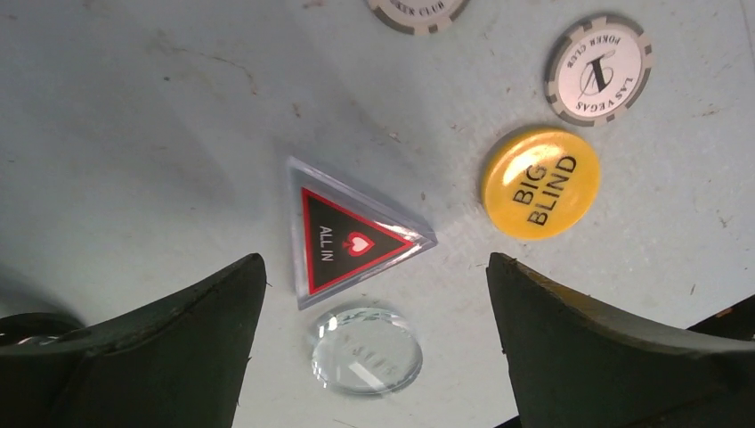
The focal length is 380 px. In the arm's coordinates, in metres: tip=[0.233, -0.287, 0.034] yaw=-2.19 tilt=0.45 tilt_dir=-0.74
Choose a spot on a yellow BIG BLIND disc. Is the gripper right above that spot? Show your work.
Yellow BIG BLIND disc: at (541, 180)
Where the gripper would land: (373, 239)
Gap right in the picture ≈ 0.071 m
Gap up in the picture ≈ 0.025 m
Picture right, in the arm's axes = (cos(yaw), sin(yaw)) = (cos(-2.19), sin(-2.19)) = (-0.580, -0.814)
Picture up, in the arm's axes = (-sin(yaw), cos(yaw)) = (0.814, -0.580)
Move = gap right × picture right + gap up × picture up = 0.071 × (-0.580, -0.814) + 0.025 × (0.814, -0.580) = (-0.021, -0.072) m
New position = tip + move = (0.233, -0.287) + (-0.021, -0.072) = (0.212, -0.359) m
Distance to move = √((-0.021)² + (-0.072)²) = 0.075 m
Lined up (within 0.02 m)? 0.075 ≥ 0.02, so no
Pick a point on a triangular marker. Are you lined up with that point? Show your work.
Triangular marker: at (354, 236)
Where the gripper would land: (373, 239)
Gap right in the picture ≈ -0.008 m
Gap up in the picture ≈ 0.001 m
Picture right, in the arm's axes = (cos(yaw), sin(yaw)) = (cos(-2.19), sin(-2.19)) = (-0.580, -0.814)
Picture up, in the arm's axes = (-sin(yaw), cos(yaw)) = (0.814, -0.580)
Move = gap right × picture right + gap up × picture up = -0.008 × (-0.580, -0.814) + 0.001 × (0.814, -0.580) = (0.005, 0.006) m
New position = tip + move = (0.233, -0.287) + (0.005, 0.006) = (0.238, -0.281) m
Distance to move = √(0.005² + 0.006²) = 0.008 m
Lined up (within 0.02 m)? 0.008 < 0.02, so yes
